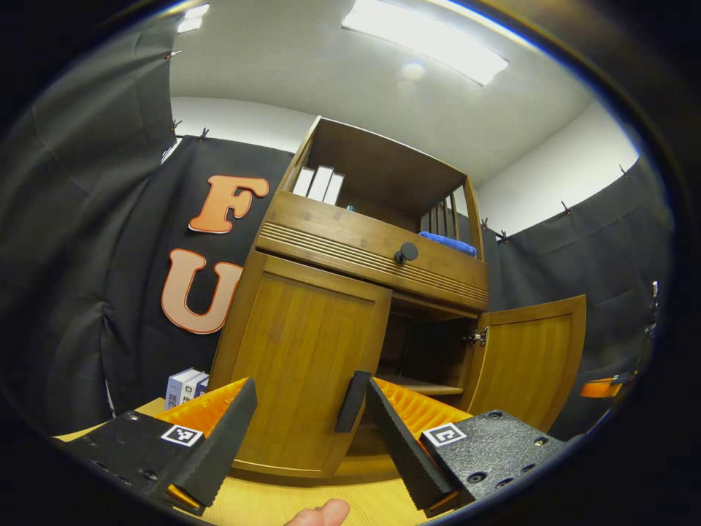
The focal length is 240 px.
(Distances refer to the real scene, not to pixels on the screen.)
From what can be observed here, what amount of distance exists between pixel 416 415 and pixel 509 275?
4.787 feet

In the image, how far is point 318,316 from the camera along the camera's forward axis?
38.6cm

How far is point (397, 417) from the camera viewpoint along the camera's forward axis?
93 millimetres

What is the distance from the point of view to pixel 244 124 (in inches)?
61.30

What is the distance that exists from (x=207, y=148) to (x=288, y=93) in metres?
1.48

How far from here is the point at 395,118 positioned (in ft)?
5.96

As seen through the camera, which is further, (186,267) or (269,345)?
(186,267)

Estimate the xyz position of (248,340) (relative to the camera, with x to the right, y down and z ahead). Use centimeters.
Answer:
(-16.0, 14.3, 33.0)

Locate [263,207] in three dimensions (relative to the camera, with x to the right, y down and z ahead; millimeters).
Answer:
(-324, -243, 825)

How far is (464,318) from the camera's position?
0.56 m

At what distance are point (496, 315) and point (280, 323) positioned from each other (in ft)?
1.54

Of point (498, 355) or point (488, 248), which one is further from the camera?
point (488, 248)

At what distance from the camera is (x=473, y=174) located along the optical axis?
2211 mm

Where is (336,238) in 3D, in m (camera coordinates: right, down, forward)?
(-0.026, -0.053, 0.442)

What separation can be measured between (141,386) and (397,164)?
141.5 centimetres

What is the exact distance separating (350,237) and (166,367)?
0.84 meters

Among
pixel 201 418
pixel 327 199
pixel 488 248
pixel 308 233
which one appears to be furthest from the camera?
pixel 488 248

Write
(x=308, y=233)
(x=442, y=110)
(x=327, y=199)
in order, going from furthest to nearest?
(x=442, y=110) > (x=327, y=199) > (x=308, y=233)

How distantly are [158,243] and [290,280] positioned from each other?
681mm

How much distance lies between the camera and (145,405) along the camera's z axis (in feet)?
1.21

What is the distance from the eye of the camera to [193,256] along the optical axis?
694mm

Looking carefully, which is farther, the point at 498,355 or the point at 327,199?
the point at 327,199

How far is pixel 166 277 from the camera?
0.64 m
